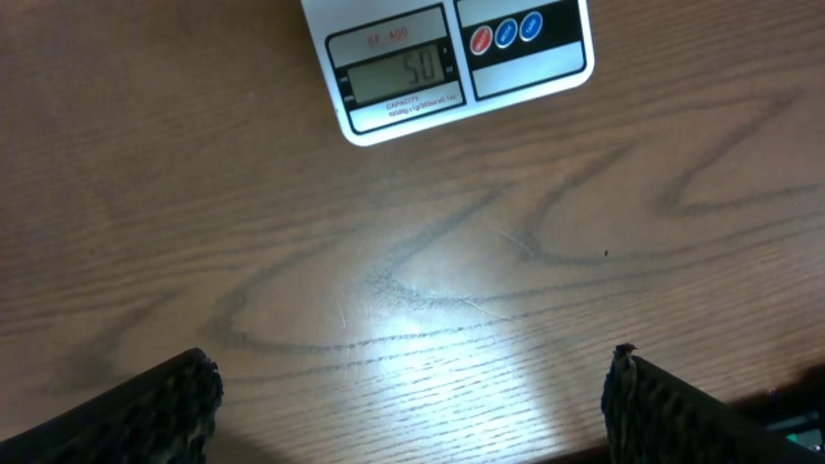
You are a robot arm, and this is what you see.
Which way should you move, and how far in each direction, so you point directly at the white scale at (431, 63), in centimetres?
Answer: 0.9 centimeters right / 5.4 centimeters up.
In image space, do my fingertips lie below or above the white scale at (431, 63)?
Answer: Below.
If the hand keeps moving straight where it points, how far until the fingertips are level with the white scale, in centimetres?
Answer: 18.1 centimeters.
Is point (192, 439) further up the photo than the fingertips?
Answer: No.
